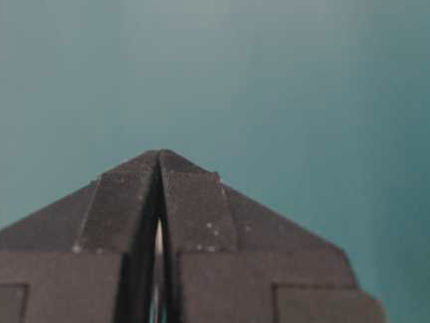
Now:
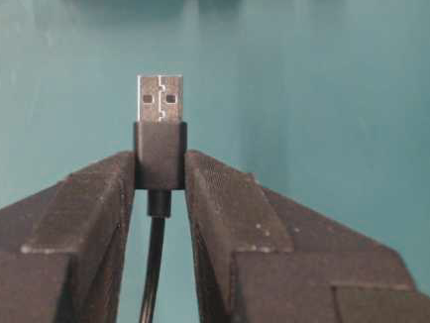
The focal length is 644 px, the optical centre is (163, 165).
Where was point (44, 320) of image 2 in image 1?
on the gripper
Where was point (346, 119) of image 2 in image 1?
out of view
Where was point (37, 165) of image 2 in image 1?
out of view
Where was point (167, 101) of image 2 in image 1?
out of view
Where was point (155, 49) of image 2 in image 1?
out of view
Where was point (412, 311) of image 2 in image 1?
on the gripper
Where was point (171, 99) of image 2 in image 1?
out of view
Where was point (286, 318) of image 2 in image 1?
on the gripper
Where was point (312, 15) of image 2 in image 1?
out of view
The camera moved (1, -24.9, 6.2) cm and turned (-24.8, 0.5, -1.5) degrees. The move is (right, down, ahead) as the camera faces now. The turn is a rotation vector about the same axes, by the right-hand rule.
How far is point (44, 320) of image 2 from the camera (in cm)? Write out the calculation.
Match in image 1: it moves with the camera, so can't triangulate
Estimated depth ~ 7.0 cm
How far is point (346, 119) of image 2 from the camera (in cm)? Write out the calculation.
Match in image 1: out of view, so can't triangulate
Estimated depth ~ 20.9 cm
